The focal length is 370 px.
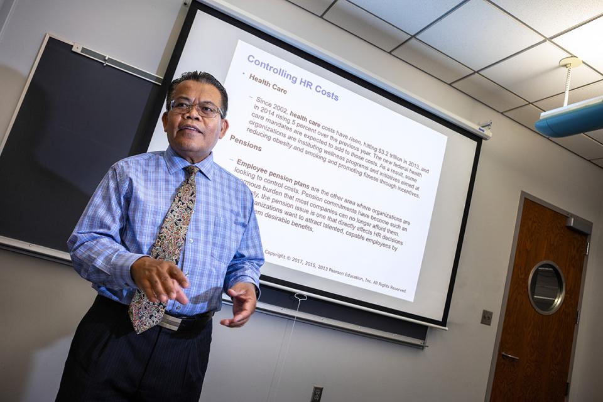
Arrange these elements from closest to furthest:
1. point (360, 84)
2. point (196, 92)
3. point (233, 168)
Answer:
point (196, 92), point (233, 168), point (360, 84)

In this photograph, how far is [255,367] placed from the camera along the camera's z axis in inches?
80.6

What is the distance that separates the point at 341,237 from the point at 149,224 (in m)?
1.31

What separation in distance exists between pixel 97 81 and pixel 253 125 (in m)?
0.79

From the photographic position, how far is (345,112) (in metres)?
2.25

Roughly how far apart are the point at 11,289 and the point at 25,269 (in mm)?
101

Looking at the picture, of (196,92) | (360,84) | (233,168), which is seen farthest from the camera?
(360,84)

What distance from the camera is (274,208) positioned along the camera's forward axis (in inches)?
79.7

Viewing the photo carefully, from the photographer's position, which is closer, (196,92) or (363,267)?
(196,92)

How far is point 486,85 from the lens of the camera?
103 inches

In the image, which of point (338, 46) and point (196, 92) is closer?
point (196, 92)

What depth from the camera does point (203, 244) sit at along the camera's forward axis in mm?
1127

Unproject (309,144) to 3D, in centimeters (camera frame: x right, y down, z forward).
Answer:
(5, -33, 215)

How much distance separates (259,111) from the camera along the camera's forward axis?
2.04 metres

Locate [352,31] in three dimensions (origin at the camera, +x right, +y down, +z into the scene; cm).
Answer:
(33, -111, 241)

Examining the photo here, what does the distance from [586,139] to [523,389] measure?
201cm

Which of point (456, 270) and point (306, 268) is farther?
point (456, 270)

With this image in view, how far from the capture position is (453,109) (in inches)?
108

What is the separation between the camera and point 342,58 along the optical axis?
2.32 meters

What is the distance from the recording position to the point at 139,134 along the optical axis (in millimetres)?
1862

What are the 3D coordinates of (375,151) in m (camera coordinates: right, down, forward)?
(0.47, -0.31, 2.31)

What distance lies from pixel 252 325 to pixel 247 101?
1231mm

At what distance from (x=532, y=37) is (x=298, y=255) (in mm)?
1823
